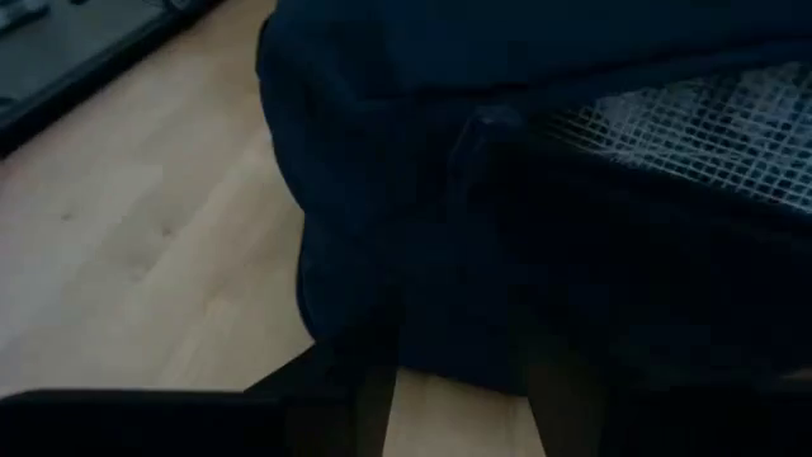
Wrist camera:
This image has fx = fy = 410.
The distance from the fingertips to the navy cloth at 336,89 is 81 mm.
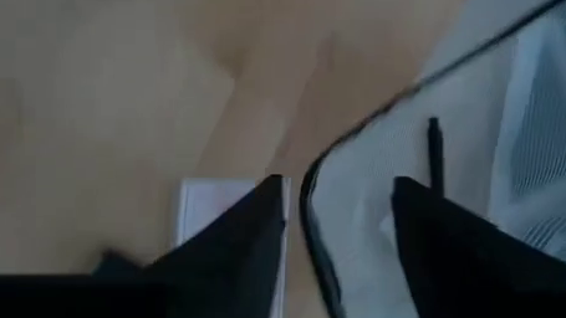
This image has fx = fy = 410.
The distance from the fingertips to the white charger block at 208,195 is 140 mm.
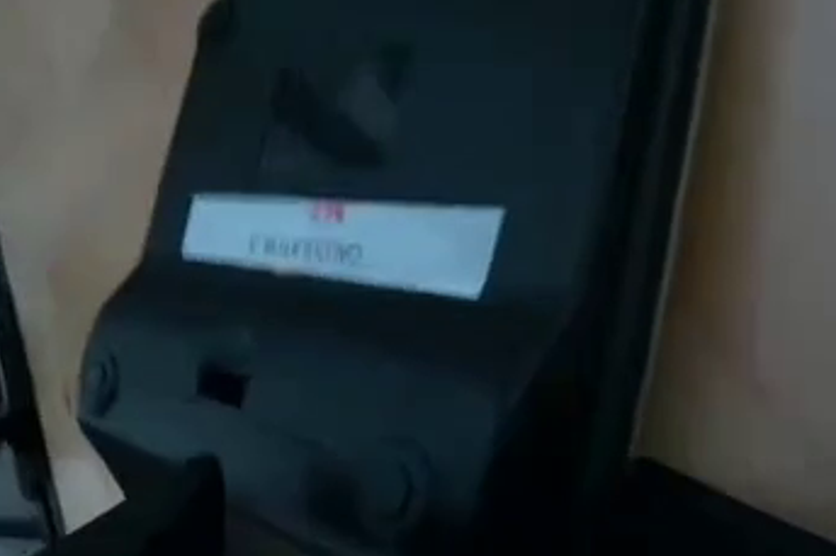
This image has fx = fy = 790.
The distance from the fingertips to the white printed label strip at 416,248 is 33 mm.
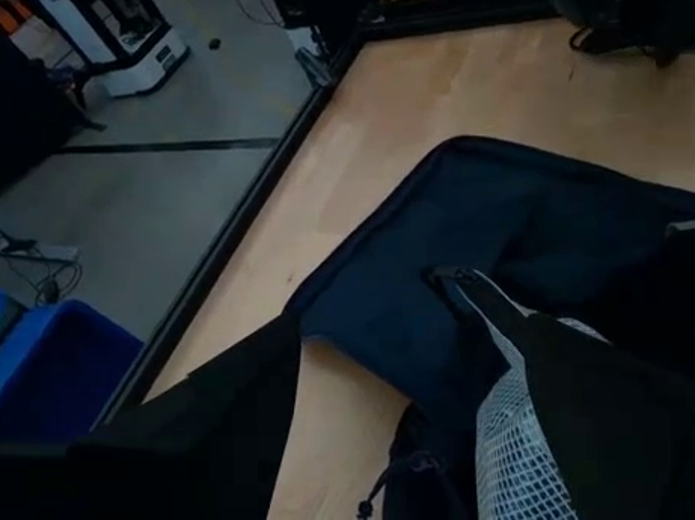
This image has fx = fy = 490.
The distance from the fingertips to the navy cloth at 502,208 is 306 mm.
